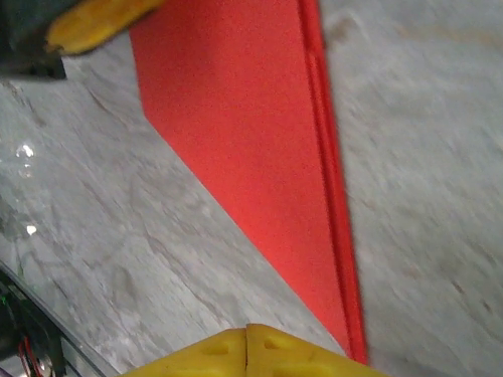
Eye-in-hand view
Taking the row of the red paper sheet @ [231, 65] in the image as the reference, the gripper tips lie below it.
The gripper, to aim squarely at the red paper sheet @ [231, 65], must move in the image up.
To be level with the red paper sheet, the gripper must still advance 6.8 centimeters.
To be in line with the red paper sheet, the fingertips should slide 0.4 centimeters left.
